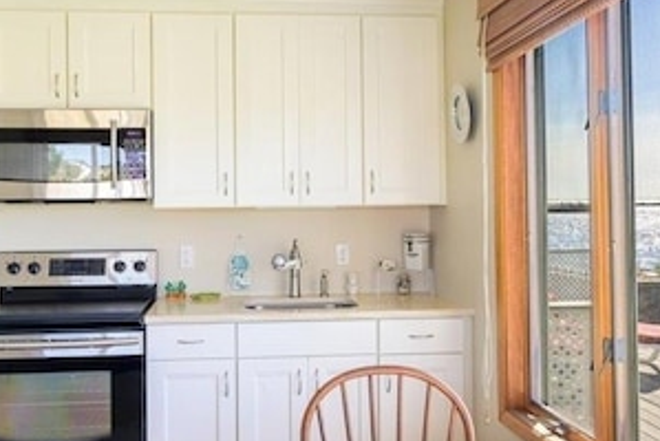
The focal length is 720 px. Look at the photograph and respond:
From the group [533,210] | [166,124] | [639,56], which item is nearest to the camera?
[639,56]

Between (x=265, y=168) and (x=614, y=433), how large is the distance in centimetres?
185

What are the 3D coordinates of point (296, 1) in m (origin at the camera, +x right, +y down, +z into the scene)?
(-0.16, -1.04, 3.37)

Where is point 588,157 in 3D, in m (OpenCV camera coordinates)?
(0.82, -0.20, 2.32)

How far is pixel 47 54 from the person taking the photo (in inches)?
126

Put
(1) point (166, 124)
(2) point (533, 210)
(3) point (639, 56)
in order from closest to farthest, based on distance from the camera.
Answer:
(3) point (639, 56), (2) point (533, 210), (1) point (166, 124)

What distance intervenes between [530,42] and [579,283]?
32.6 inches

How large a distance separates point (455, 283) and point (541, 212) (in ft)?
2.44

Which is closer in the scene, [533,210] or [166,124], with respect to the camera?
[533,210]

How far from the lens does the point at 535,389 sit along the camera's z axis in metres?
2.84

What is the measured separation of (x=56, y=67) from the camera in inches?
126

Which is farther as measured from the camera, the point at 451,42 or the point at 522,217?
the point at 451,42

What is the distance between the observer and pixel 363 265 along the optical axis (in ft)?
12.2

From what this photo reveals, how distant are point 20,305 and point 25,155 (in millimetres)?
701

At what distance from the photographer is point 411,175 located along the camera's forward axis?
3476 mm

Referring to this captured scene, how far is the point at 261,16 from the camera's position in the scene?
3360 mm

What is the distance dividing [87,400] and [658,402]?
2.08m

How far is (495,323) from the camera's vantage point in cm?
297

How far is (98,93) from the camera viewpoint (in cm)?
324

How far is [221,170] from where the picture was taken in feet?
11.0

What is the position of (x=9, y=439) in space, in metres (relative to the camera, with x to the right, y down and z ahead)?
(-1.28, 0.87, 2.86)

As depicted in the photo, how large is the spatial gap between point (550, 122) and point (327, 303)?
1.35m

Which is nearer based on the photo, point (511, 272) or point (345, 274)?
point (511, 272)
